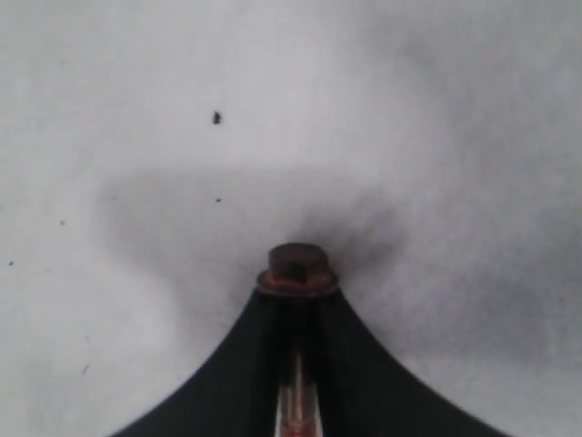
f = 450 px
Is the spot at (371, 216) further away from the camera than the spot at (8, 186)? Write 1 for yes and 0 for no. 0
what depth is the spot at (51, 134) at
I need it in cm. about 13.8 cm
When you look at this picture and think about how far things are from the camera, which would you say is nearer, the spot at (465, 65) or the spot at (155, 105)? the spot at (465, 65)
